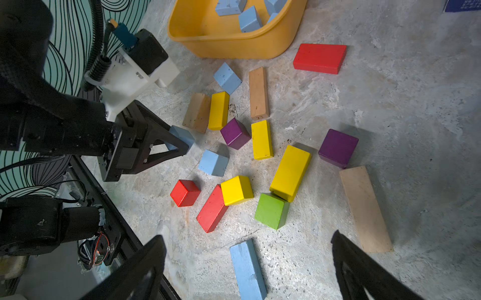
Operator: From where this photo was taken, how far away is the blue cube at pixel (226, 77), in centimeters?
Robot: 27.1 centimeters.
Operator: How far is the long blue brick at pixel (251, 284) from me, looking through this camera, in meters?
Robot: 0.202 meters.
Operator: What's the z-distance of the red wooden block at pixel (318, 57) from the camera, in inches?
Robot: 8.9 inches.
